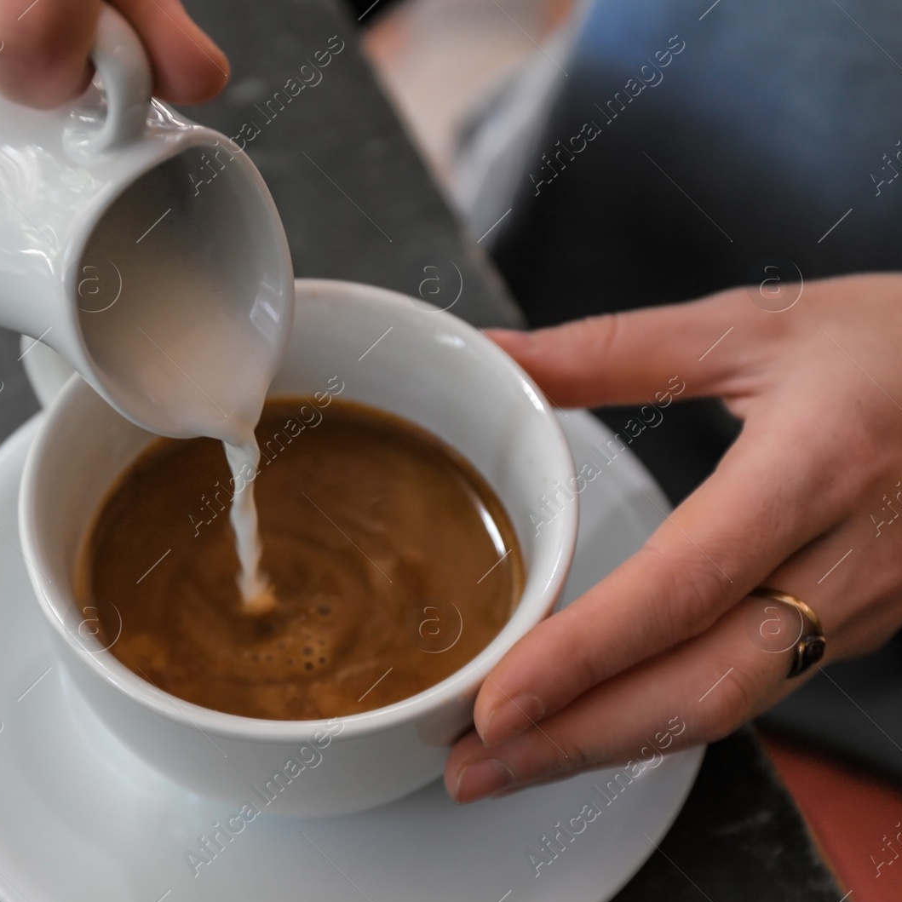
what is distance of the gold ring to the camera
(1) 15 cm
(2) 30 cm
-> 2
